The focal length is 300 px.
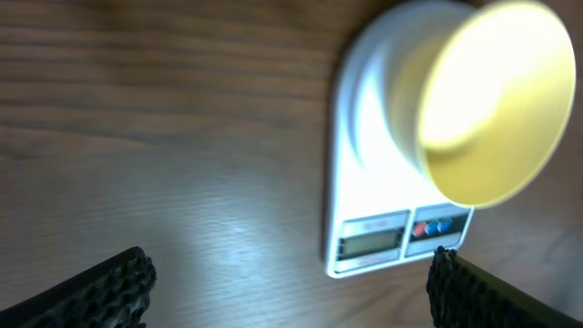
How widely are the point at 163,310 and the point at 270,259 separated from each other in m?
0.092

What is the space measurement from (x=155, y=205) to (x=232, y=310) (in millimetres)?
115

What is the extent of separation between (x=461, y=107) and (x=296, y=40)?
12.5 cm

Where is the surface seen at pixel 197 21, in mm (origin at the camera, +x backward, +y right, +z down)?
(-183, -60, -89)

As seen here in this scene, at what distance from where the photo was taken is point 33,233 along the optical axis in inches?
7.36

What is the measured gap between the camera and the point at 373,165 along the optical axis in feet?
0.703

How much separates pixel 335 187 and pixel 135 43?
162 millimetres

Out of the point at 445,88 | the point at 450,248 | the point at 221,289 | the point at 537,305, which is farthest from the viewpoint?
the point at 450,248

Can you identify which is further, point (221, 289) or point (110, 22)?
point (221, 289)

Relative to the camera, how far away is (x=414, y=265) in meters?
0.309

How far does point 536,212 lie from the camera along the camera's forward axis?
34.9 cm

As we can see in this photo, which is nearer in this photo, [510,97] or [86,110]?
[86,110]

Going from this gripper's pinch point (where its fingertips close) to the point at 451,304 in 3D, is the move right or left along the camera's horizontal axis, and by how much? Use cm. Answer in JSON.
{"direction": "right", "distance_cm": 4.8}

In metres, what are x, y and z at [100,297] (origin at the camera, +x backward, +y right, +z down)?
(-0.074, -0.049, 0.034)

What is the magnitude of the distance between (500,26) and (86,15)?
0.238 metres

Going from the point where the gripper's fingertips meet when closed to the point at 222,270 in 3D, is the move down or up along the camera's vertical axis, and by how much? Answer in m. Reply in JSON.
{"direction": "down", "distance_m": 0.051}

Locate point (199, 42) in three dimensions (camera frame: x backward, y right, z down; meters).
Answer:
(-0.186, -0.059, -0.077)

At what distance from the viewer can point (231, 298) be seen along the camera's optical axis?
0.248m

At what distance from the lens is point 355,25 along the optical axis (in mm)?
215

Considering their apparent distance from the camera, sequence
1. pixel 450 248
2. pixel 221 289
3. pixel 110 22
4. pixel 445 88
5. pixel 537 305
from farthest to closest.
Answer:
1. pixel 450 248
2. pixel 221 289
3. pixel 445 88
4. pixel 110 22
5. pixel 537 305

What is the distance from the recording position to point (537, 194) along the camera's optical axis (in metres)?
0.340

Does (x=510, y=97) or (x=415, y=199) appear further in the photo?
(x=415, y=199)

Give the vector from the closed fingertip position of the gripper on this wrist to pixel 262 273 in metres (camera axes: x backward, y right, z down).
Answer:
(-0.155, -0.025, 0.059)

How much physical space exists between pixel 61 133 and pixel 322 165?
17.6cm

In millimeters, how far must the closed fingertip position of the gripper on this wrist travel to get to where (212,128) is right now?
135

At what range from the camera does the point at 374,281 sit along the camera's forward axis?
296 millimetres

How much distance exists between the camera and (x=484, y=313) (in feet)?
0.240
